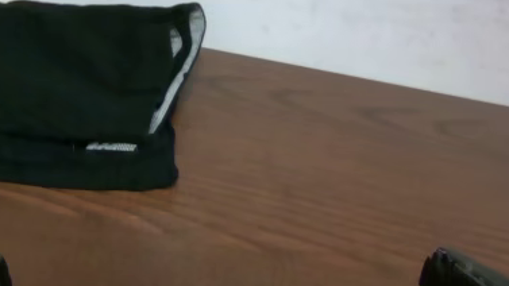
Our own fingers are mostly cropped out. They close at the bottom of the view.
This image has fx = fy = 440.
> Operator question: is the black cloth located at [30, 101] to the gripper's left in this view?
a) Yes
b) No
a) Yes
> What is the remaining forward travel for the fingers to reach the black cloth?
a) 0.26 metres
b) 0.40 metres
a) 0.26 metres
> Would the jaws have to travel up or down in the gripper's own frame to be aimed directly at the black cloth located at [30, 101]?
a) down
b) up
a) down
